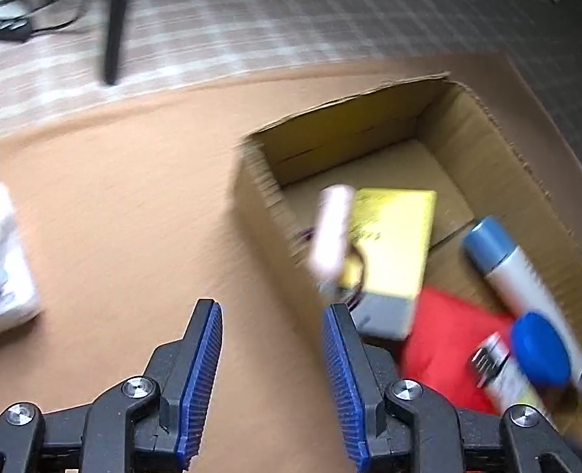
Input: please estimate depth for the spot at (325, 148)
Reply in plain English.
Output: Roughly 247 mm from the viewpoint.
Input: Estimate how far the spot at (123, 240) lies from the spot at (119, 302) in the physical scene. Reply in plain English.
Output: About 39 mm apart.
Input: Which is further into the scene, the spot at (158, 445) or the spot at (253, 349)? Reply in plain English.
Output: The spot at (253, 349) sits farther back.
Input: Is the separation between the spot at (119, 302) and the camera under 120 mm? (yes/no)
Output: No
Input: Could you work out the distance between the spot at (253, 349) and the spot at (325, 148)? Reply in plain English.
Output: About 129 mm apart.
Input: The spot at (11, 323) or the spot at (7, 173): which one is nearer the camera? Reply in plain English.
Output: The spot at (11, 323), it seems.
